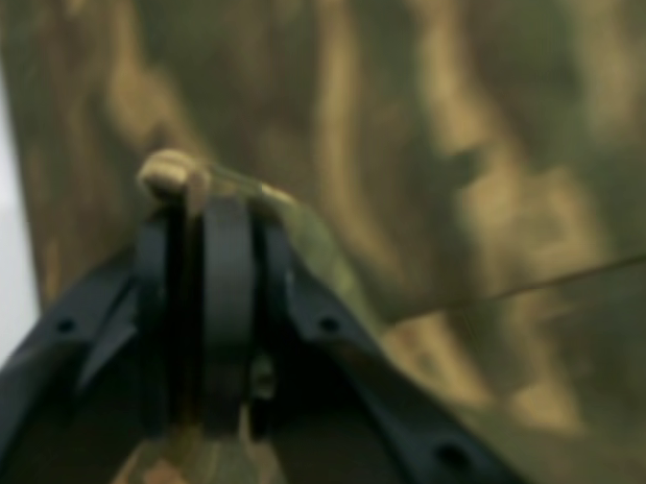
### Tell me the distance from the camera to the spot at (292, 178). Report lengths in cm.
About 15.9 cm.

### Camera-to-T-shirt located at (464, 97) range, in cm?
That's 14.6 cm.

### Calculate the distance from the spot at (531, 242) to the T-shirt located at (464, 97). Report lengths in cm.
~3.7 cm

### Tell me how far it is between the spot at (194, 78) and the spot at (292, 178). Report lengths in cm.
Best guess: 4.1 cm.

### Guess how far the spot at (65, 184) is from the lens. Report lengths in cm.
I'd estimate 15.8 cm.

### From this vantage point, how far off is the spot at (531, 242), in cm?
Approximately 14.4 cm.

